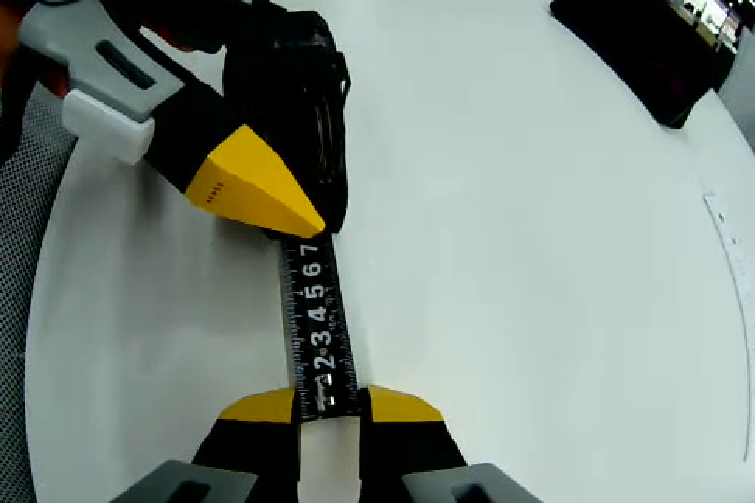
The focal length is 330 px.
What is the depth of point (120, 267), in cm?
16.1
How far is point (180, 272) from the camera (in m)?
0.16
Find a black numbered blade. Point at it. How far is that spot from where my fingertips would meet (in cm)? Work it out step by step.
Where the fingertips would meet: at (340, 374), depth ≈ 12.5 cm
Black numbered blade: at (319, 346), depth ≈ 11.3 cm
Forward = object depth − fingertip depth = 11.3 − 12.5 = -1.2 cm
Right of the fingertips ≈ -0.8 cm
Down from the fingertips ≈ -1.8 cm
Total distance = √(forward² + right² + down²) = √((-1.2)² + (-0.8)² + (-1.8)²) = 2.3 cm
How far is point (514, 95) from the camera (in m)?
0.21
